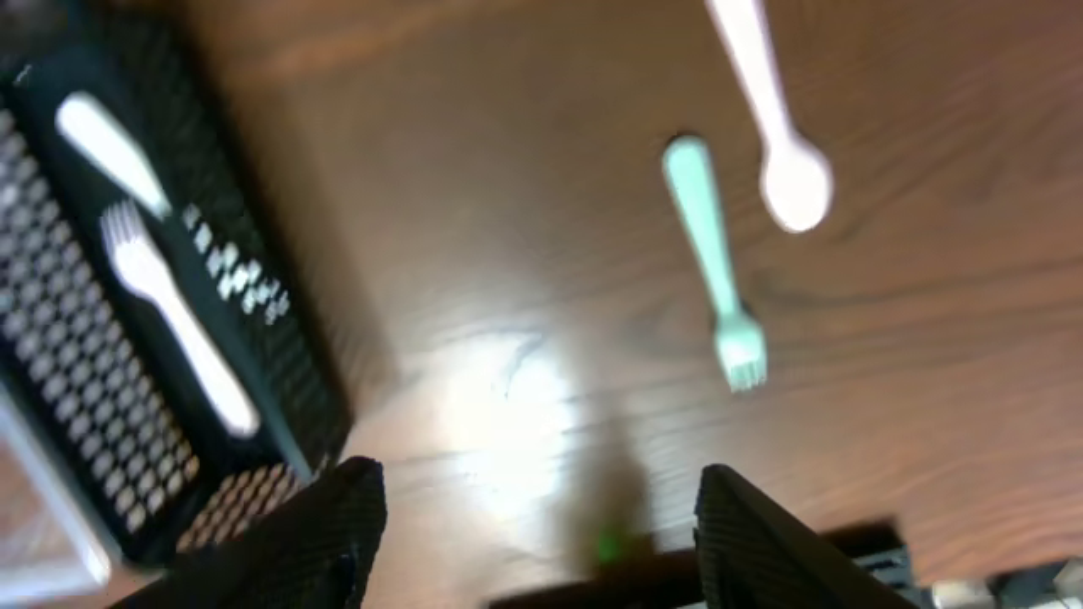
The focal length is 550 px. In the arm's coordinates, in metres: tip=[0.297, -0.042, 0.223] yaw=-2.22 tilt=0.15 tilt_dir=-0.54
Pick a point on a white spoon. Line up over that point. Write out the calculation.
White spoon: at (796, 175)
Where the gripper would land: (545, 249)
Error right in the picture ~ 0.137 m
Error up in the picture ~ 0.045 m
Picture right, in the arm's axes = (cos(yaw), sin(yaw)) = (cos(-2.22), sin(-2.22)) = (-0.605, -0.797)
Picture up, in the arm's axes = (-sin(yaw), cos(yaw)) = (0.797, -0.605)
Move = error right * picture right + error up * picture up = 0.137 * (-0.605, -0.797) + 0.045 * (0.797, -0.605) = (-0.047, -0.136) m
Target = tip + move = (0.297, -0.042) + (-0.047, -0.136) = (0.250, -0.178) m
Distance to move = sqrt((-0.047)**2 + (-0.136)**2) = 0.144 m
Lined up to begin with (within 0.02 m)? 0.144 >= 0.02, so no
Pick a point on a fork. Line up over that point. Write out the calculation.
Fork: at (686, 159)
Where the gripper would land: (545, 249)
Error right in the picture ~ 0.076 m
Error up in the picture ~ 0.052 m
Picture right, in the arm's axes = (cos(yaw), sin(yaw)) = (cos(-2.22), sin(-2.22)) = (-0.605, -0.797)
Picture up, in the arm's axes = (-sin(yaw), cos(yaw)) = (0.797, -0.605)
Move = error right * picture right + error up * picture up = 0.076 * (-0.605, -0.797) + 0.052 * (0.797, -0.605) = (-0.005, -0.092) m
Target = tip + move = (0.297, -0.042) + (-0.005, -0.092) = (0.292, -0.134) m
Distance to move = sqrt((-0.005)**2 + (-0.092)**2) = 0.092 m
Lined up to begin with (within 0.02 m)? 0.092 >= 0.02, so no
